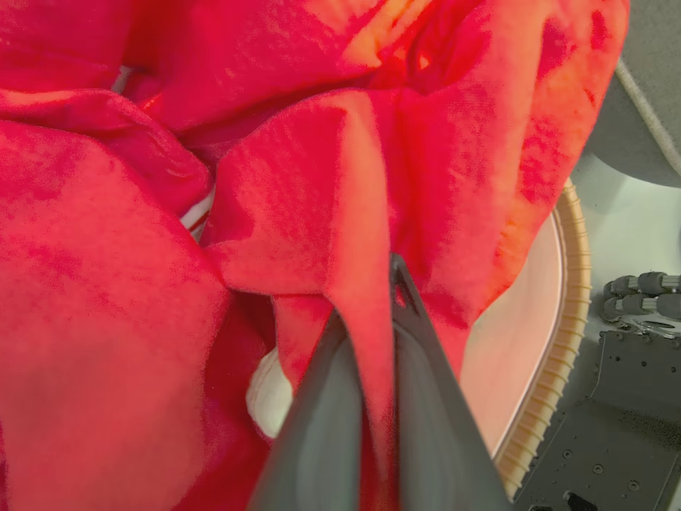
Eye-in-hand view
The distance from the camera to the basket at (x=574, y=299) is 160 millimeters.
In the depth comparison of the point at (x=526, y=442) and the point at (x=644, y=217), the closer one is the point at (x=526, y=442).
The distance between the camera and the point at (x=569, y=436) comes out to 294 millimeters.
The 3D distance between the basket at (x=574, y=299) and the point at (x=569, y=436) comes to 217 millimeters.
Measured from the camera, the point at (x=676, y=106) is 228 millimeters away.
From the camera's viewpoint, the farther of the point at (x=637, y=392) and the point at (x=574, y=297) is the point at (x=637, y=392).
